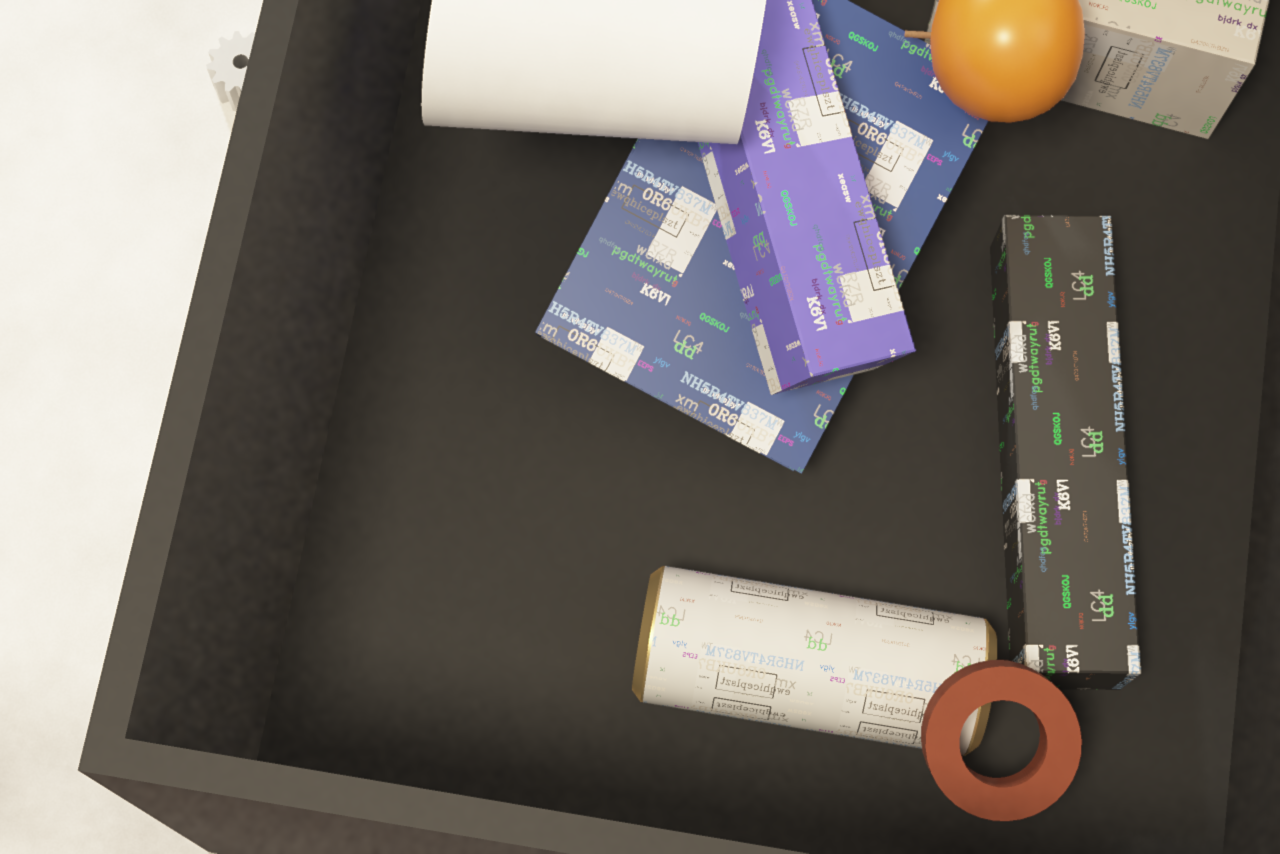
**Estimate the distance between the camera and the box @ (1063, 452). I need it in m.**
0.860 m.

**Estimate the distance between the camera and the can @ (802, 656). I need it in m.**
0.818 m.

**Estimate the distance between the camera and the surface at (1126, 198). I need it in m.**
0.932 m.

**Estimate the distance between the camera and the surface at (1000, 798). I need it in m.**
0.797 m.

